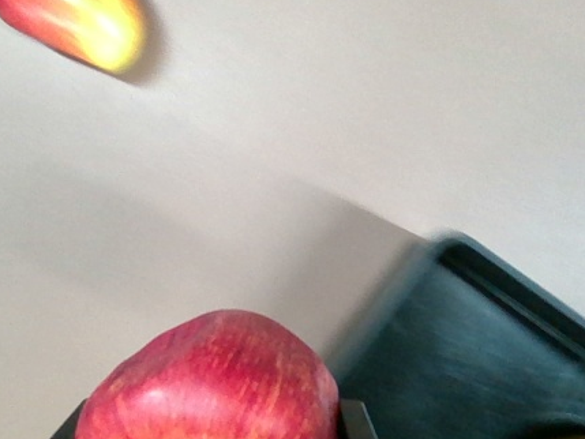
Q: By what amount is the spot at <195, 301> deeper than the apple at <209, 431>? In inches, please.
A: 9.7 in
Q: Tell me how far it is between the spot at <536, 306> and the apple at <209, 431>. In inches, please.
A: 10.9 in
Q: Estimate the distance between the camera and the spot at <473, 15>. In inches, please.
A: 13.4 in
